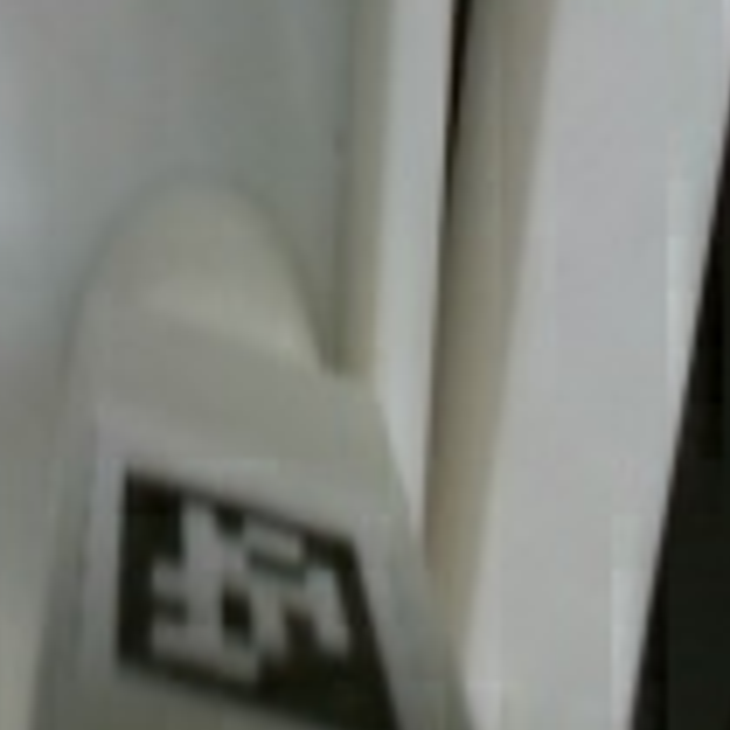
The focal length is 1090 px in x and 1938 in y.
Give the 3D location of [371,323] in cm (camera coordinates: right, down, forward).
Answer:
(0.1, -0.3, 13.4)

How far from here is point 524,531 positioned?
132 mm

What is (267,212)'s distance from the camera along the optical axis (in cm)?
14.7

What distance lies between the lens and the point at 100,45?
5.49 inches

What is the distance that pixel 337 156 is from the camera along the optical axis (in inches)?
5.76

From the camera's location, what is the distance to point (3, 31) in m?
0.137

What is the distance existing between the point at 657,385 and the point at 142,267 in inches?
2.48

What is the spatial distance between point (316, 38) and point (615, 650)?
5.6cm

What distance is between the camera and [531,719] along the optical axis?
5.40 inches

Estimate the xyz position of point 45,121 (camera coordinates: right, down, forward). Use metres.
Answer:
(-0.042, -0.018, 0.140)

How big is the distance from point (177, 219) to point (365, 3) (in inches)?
1.15

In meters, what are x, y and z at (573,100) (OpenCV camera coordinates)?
(0.023, -0.016, 0.123)

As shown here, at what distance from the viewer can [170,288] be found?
5.48 inches

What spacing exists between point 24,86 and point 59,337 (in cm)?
2.0

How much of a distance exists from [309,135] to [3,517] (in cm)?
5.2

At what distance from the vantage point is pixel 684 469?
0.164m

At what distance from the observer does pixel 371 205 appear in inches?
5.27
